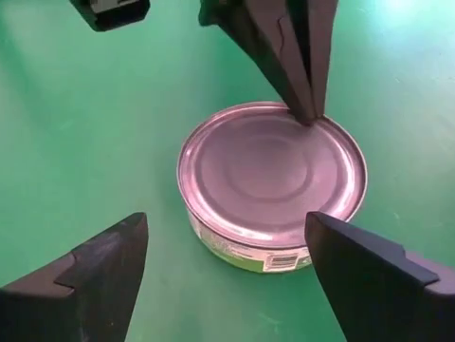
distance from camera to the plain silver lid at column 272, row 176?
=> 5 in
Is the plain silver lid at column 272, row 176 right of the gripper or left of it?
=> right
